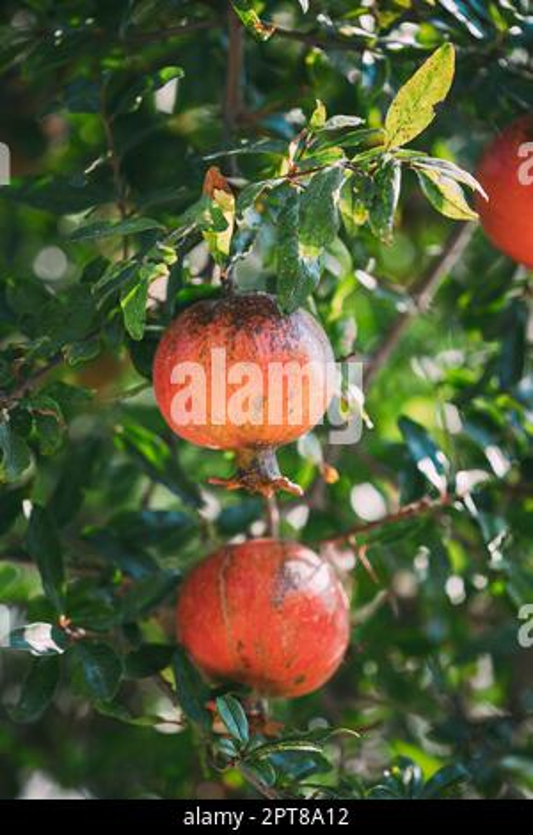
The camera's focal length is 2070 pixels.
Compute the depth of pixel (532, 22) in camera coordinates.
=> approx. 112.3 cm
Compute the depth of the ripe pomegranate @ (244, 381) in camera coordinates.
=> approx. 96.3 cm
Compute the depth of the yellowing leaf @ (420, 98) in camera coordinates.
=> approx. 93.1 cm
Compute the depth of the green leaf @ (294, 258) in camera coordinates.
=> approx. 93.3 cm
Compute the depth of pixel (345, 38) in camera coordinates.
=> approx. 112.9 cm
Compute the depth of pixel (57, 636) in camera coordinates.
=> approx. 107.0 cm
